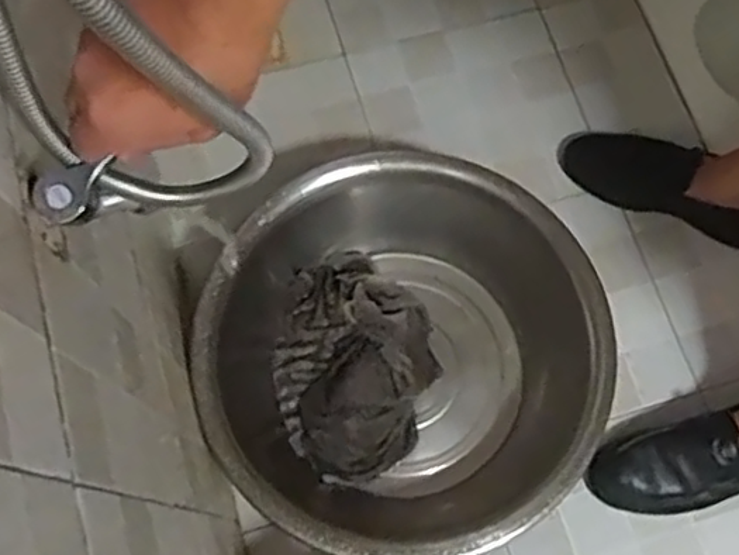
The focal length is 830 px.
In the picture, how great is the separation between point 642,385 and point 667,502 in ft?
0.488

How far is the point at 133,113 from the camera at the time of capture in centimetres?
41.1

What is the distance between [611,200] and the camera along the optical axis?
1.110m

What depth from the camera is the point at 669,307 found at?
42.72 inches

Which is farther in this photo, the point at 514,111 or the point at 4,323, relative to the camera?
the point at 514,111

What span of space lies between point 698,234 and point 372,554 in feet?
2.029

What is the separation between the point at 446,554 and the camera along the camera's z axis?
838 millimetres

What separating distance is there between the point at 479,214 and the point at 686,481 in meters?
0.408

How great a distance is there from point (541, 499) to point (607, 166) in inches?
19.37

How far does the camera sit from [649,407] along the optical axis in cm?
103.7

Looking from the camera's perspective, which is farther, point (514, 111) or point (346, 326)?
point (514, 111)

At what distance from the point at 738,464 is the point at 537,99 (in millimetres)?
642

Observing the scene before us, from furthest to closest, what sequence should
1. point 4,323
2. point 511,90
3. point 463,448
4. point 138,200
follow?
1. point 511,90
2. point 463,448
3. point 138,200
4. point 4,323

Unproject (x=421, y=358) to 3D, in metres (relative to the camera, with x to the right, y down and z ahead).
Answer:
(0.066, 0.102, 1.041)

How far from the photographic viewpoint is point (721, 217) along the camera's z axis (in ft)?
3.602

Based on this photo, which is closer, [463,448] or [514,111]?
[463,448]

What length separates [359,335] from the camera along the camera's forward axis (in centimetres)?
101.8

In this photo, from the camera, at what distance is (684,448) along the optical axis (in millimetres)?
957

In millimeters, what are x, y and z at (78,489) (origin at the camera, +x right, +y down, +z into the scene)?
(-154, 112, 442)

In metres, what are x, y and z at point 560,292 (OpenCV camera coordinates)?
(0.248, 0.019, 1.064)

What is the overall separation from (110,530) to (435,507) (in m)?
0.539

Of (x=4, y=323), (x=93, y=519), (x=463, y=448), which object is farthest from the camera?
(x=463, y=448)

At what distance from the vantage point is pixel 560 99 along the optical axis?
1309mm
